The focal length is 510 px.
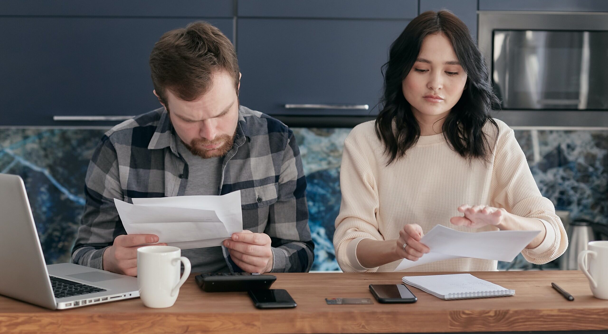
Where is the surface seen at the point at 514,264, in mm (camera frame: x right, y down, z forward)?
(1010, 470, 2439)

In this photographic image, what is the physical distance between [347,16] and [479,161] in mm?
915

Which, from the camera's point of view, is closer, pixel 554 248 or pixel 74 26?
pixel 554 248

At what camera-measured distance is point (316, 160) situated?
2.43m

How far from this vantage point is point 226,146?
1380 mm

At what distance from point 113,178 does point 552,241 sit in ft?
3.76

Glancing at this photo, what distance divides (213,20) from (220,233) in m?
1.22

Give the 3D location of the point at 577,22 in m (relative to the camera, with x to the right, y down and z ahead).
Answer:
(1.10, -0.58, 2.04)

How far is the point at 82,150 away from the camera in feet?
7.84

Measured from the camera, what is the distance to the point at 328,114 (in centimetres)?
208

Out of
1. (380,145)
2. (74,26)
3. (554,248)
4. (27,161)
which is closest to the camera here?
(554,248)

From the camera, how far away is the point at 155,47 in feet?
4.40

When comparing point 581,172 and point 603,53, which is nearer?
point 603,53

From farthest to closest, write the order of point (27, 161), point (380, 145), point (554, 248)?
point (27, 161)
point (380, 145)
point (554, 248)

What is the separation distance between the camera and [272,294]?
36.9 inches

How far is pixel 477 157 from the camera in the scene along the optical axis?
1.42 m

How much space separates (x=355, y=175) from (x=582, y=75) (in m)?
1.24

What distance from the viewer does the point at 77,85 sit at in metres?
2.03

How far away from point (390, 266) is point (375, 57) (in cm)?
98

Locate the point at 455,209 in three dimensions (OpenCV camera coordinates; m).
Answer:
(0.42, 0.12, 1.40)

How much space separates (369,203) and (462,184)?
0.88 ft

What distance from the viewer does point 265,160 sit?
1472mm

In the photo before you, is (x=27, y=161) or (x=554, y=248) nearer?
(x=554, y=248)
